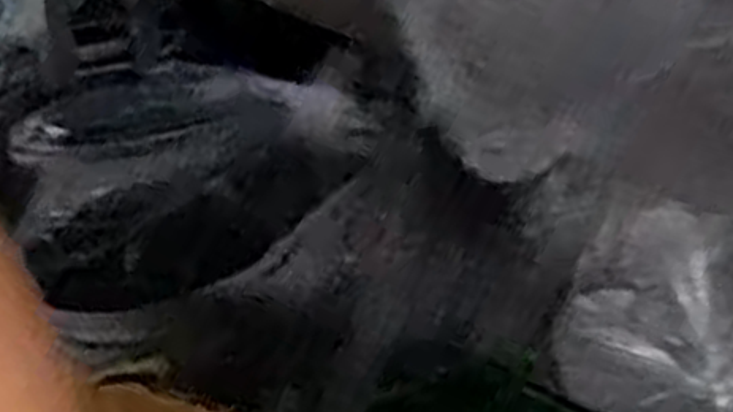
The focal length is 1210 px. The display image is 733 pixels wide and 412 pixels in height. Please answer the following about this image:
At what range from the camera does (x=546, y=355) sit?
0.70 m

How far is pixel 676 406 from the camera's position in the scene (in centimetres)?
66.5

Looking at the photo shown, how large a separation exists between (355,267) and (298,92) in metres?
0.11

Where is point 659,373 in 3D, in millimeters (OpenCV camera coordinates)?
(162, 92, 659)

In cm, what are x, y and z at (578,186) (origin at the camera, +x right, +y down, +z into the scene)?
(12.1, -1.1, 68.6)

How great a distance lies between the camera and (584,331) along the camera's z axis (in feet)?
2.21

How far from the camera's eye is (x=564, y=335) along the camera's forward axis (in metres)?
0.68

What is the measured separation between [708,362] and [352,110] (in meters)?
0.24

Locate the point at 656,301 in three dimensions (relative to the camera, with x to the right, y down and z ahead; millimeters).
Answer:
(156, 51, 643)

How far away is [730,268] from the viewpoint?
63.7 cm

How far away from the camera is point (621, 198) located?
67.2 centimetres

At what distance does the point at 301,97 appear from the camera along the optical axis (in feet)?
2.33

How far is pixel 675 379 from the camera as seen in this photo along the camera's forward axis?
0.66 meters

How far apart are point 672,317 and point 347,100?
220mm

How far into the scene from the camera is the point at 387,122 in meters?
0.69
